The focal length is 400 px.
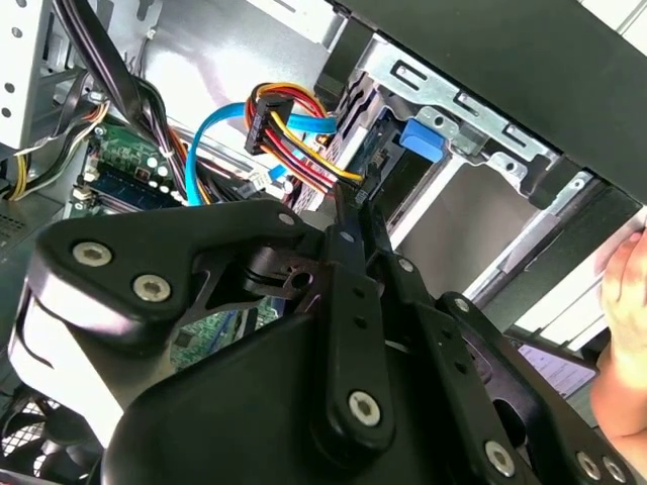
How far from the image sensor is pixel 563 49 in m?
0.12

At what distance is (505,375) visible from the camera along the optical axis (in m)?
0.10

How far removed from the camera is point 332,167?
0.526ft

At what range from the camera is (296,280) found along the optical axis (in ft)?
0.37

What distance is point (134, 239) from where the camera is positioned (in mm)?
79

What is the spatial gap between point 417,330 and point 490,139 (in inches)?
3.91

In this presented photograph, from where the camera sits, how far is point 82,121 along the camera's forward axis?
28.5cm

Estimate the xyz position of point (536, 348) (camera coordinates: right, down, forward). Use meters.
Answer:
(0.228, 0.115, 0.422)

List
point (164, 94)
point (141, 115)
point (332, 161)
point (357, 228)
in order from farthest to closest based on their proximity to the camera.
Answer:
point (164, 94), point (141, 115), point (332, 161), point (357, 228)

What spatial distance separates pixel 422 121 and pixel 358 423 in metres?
0.12

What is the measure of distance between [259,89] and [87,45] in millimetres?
76

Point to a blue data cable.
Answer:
(209,119)

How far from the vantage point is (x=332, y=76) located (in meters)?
0.13

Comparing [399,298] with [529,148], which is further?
[529,148]

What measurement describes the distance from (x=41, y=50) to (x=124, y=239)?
109 millimetres

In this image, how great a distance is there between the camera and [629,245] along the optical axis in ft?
1.16

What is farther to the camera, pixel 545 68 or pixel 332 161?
pixel 332 161

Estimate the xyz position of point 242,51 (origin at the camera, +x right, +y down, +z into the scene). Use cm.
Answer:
(-5.7, -13.5, 28.4)
